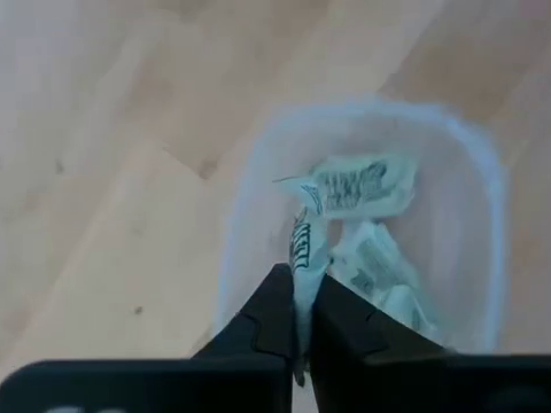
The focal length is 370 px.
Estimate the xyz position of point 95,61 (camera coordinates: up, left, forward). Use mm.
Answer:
(87, 108, 218)

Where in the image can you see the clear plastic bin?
[462, 196]

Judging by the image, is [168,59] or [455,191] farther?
[168,59]

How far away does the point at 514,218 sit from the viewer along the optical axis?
167 mm

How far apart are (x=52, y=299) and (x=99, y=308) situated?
0.113 ft

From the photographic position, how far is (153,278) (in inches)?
8.06

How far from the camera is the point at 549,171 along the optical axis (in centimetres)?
16.5

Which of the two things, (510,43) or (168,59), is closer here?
(510,43)

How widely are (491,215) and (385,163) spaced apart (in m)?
0.05

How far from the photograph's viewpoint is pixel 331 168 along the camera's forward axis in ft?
0.59

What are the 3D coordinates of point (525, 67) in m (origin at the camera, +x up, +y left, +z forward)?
(0.061, -0.110, 0.168)

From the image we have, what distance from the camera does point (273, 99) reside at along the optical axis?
193 millimetres

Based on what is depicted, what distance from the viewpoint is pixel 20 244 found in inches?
8.89

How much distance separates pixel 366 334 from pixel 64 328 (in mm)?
214

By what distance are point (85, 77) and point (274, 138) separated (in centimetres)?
12.6

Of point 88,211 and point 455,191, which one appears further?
point 88,211

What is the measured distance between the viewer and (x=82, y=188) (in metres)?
0.22

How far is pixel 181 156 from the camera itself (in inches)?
8.00
